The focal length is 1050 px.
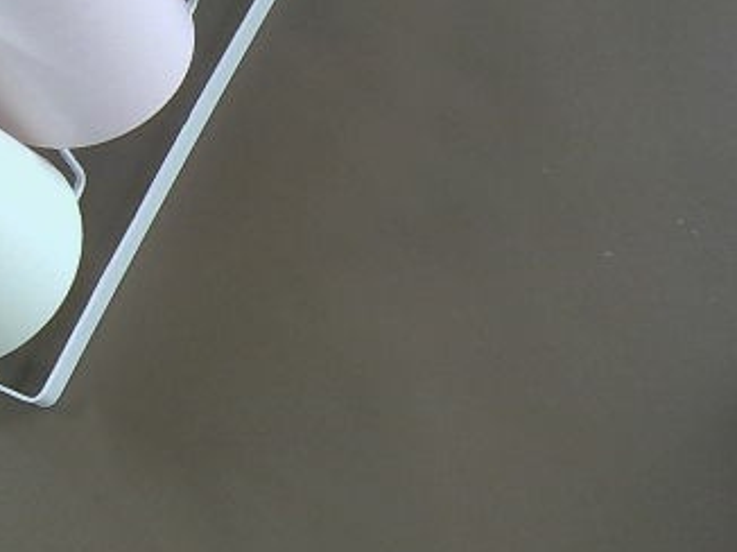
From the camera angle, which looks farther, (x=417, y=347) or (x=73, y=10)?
(x=417, y=347)

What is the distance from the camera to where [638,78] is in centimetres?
42.2

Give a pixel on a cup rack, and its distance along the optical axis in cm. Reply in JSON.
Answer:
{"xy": [159, 193], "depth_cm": 42.0}

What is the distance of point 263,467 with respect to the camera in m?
0.392

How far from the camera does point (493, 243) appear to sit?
0.408 metres

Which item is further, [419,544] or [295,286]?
[295,286]

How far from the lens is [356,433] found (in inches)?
15.45

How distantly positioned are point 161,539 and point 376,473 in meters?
0.081

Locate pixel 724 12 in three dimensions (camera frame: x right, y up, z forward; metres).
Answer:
(0.146, 0.109, 0.427)

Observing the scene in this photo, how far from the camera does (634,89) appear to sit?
421 millimetres

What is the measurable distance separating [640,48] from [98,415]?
10.15 inches

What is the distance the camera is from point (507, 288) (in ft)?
1.321

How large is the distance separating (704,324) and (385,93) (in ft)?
0.512

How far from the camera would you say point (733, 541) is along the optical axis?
37.1 cm

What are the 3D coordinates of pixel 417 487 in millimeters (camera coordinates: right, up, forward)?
(18, -78, 385)

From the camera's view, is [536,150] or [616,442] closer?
[616,442]

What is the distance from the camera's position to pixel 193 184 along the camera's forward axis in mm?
424

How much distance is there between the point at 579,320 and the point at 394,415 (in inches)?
3.13
